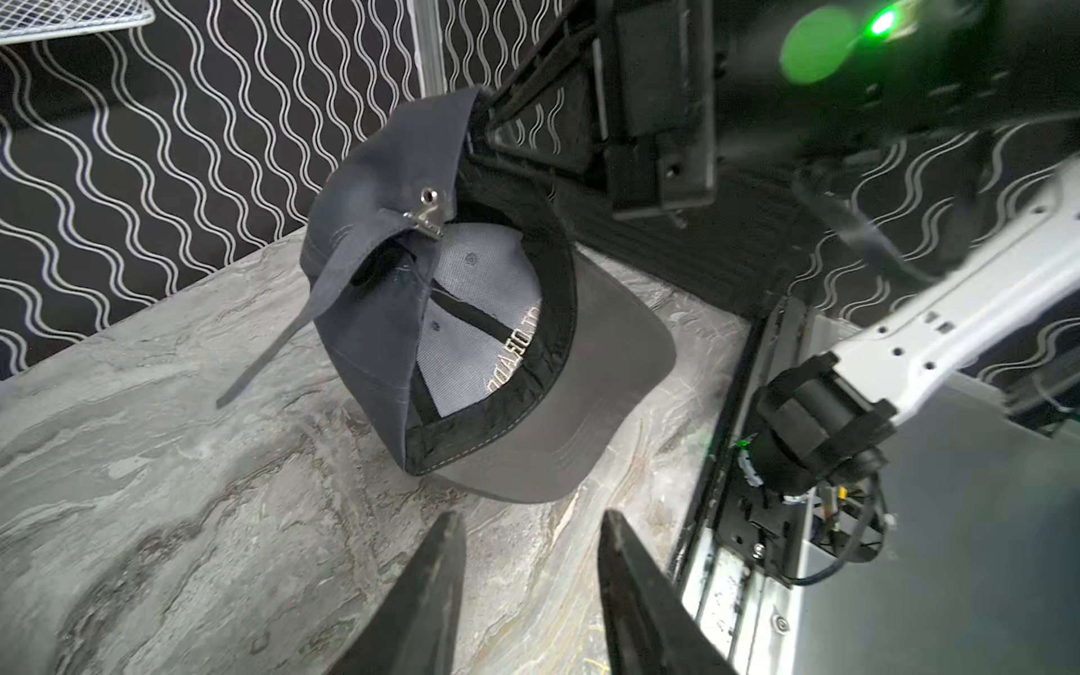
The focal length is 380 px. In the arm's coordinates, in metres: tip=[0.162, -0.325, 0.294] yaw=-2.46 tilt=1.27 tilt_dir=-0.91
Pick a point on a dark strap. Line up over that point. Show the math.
Dark strap: at (388, 223)
Going straight down, the gripper lands at: (511, 669)
Error right in the image ≈ -0.062 m
Error up in the image ≈ 0.107 m
Image right, in the arm's axes = (cos(yaw), sin(yaw)) = (cos(-2.46), sin(-2.46)) = (-0.777, -0.630)
Image up, in the arm's axes = (-sin(yaw), cos(yaw)) = (0.630, -0.777)
Move = error right * image right + error up * image up = -0.062 * (-0.777, -0.630) + 0.107 * (0.630, -0.777) = (0.116, -0.044) m
Goal = tip + move = (0.162, -0.325) + (0.116, -0.044) = (0.278, -0.369) m
Distance to move = sqrt(0.116^2 + (-0.044)^2) = 0.124 m
Lined up before the move (within 0.02 m)? 0.124 >= 0.02, so no
